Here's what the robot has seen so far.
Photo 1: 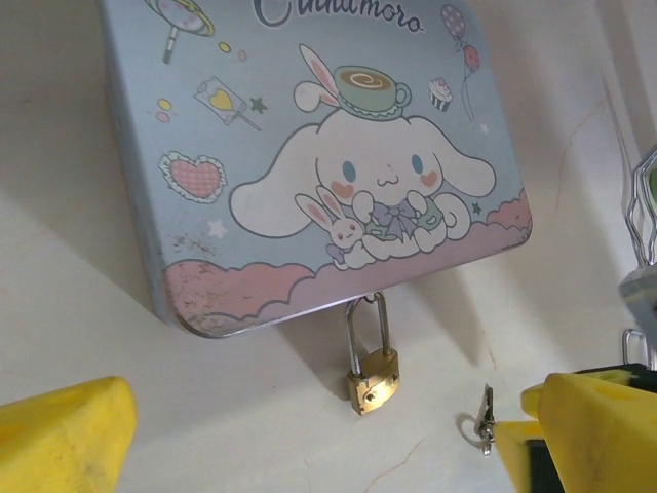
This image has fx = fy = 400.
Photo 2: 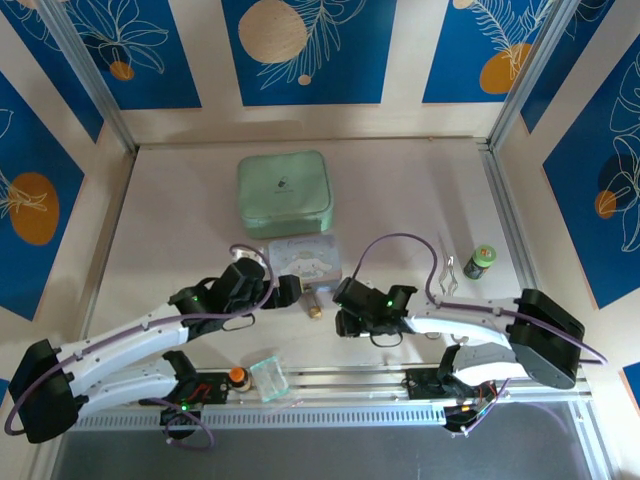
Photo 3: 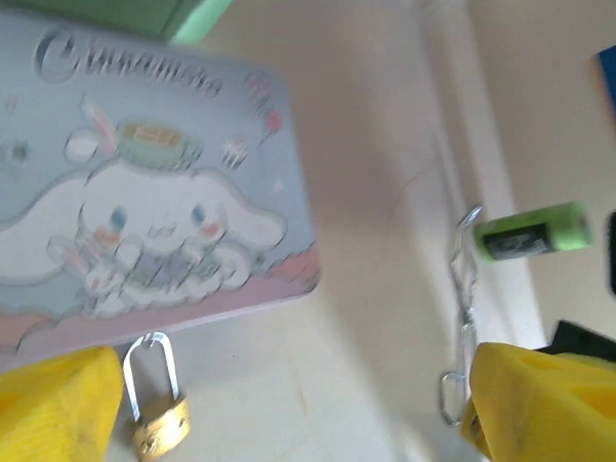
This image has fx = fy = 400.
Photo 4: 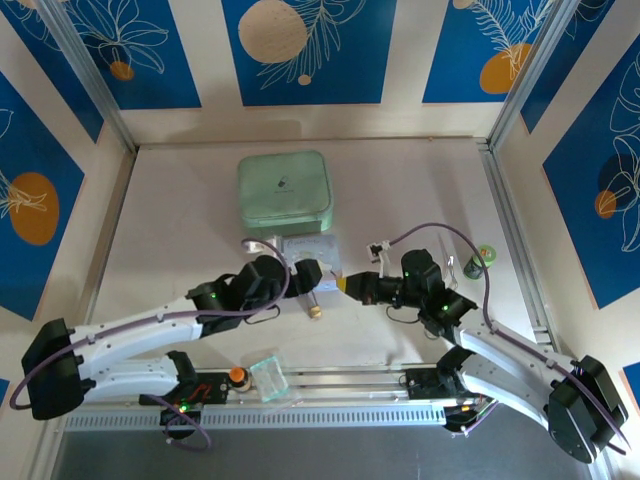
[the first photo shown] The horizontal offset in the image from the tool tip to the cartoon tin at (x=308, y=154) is 10 mm left.
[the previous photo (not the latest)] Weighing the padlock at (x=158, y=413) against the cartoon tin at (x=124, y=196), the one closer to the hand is the cartoon tin.
